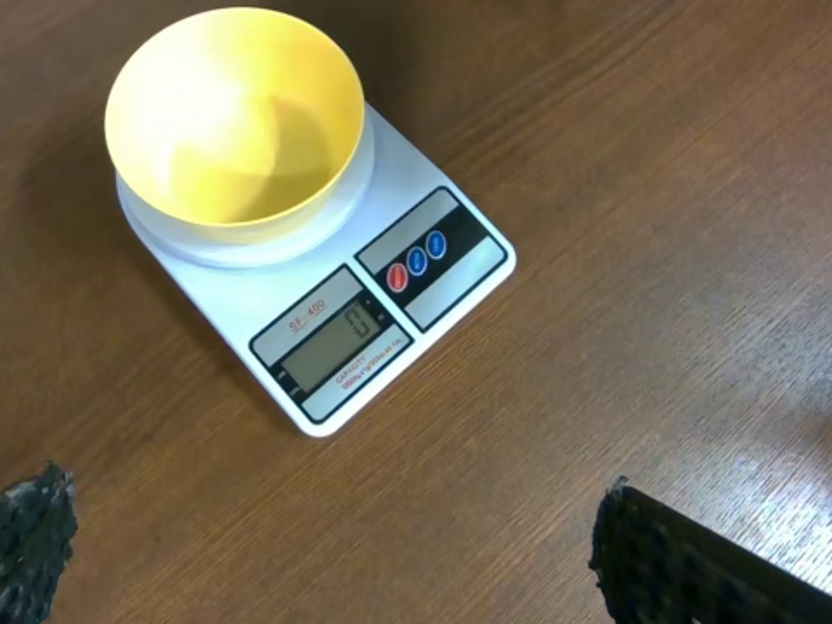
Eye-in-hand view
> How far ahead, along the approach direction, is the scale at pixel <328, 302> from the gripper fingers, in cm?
19.7 centimeters
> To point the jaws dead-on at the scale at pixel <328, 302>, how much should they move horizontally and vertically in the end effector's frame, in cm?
0.7 centimeters to the left, 5.3 centimeters down
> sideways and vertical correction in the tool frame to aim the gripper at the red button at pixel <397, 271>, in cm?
3.0 centimeters to the right, 4.1 centimeters down
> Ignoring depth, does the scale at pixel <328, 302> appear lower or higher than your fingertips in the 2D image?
higher
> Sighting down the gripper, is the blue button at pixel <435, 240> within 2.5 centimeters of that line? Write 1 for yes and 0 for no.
0
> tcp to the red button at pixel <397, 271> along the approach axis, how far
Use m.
0.211 meters
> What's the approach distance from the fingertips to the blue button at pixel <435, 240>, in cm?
22.4 centimeters
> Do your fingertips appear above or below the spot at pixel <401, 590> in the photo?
above
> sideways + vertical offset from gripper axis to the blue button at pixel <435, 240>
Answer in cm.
5.2 centimeters to the right, 2.8 centimeters down
